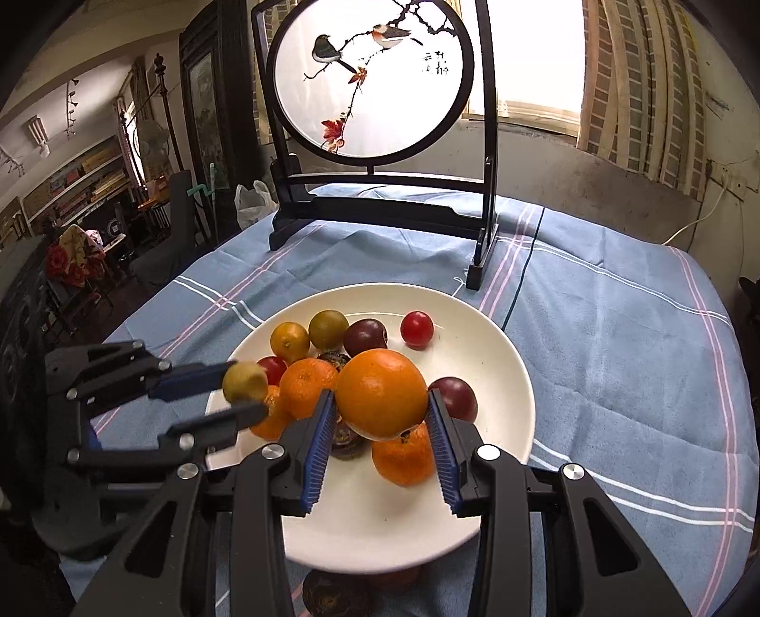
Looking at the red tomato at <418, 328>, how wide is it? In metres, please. 0.031 m
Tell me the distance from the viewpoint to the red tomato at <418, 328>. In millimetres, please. 250 mm
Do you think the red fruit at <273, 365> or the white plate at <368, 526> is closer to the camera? the white plate
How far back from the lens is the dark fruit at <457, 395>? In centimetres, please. 18.2 cm
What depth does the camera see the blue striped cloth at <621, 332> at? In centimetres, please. 25.1 cm
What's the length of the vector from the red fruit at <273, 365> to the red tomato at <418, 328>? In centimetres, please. 12.9 cm
